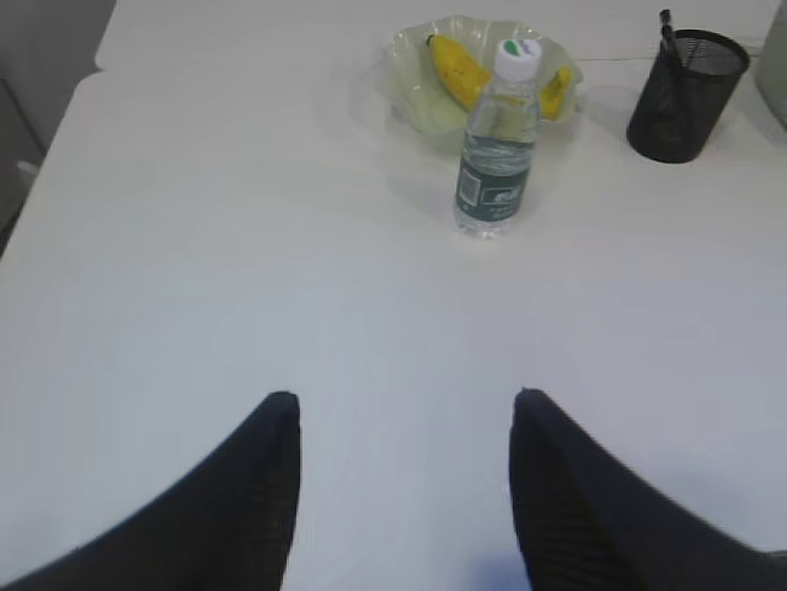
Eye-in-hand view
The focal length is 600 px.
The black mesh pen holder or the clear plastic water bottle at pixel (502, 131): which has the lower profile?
the black mesh pen holder
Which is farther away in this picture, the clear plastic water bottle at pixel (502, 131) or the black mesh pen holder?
the black mesh pen holder
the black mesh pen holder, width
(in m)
0.075 m
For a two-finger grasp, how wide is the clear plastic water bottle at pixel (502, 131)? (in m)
0.055 m
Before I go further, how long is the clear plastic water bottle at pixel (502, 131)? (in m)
0.173 m
